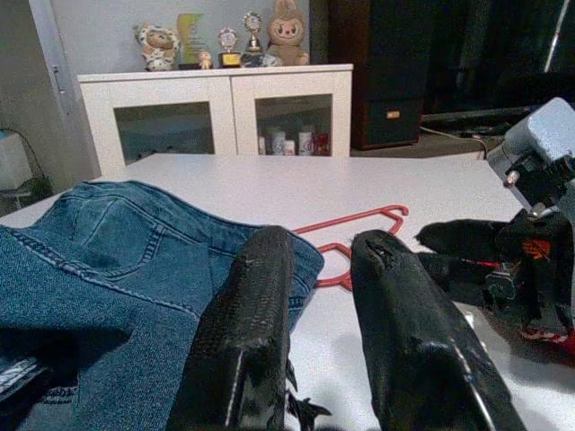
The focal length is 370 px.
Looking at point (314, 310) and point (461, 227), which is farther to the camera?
point (314, 310)

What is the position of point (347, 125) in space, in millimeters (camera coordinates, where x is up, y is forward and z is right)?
(281, 1141, 186)

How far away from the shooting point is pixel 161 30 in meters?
1.194

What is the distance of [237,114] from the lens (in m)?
1.026

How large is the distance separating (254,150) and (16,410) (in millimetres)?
933

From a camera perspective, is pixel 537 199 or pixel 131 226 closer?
pixel 537 199

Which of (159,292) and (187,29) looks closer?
(159,292)

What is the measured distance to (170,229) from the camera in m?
0.360

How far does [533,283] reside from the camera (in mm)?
178

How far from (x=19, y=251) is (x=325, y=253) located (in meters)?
0.262

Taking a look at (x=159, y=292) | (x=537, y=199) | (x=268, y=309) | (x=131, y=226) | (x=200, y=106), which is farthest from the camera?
(x=200, y=106)

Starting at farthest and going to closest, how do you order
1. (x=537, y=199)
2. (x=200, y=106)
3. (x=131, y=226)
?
(x=200, y=106), (x=131, y=226), (x=537, y=199)

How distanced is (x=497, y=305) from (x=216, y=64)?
49.24 inches

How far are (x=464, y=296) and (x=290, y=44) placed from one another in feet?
4.131

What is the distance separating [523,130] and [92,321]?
201 mm

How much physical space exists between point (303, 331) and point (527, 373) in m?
0.139

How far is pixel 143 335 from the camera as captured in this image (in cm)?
15.5

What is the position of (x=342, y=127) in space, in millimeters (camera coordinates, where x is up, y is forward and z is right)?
(272, 1136, 171)

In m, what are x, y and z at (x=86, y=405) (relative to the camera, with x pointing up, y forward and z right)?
(-0.075, 0.143, -0.079)

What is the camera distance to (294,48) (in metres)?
1.291

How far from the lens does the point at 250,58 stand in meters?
1.040

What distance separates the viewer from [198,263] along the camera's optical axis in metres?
0.287

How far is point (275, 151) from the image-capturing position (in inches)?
47.03
